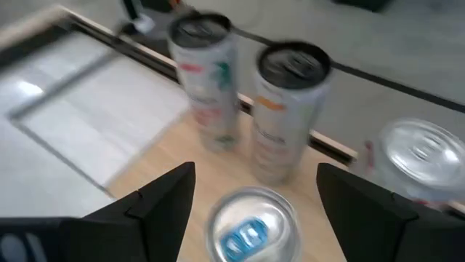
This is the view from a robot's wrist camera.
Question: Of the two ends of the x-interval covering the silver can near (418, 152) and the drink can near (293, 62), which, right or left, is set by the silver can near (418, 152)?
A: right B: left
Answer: A

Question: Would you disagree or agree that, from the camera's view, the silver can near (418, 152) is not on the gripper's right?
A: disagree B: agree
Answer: A

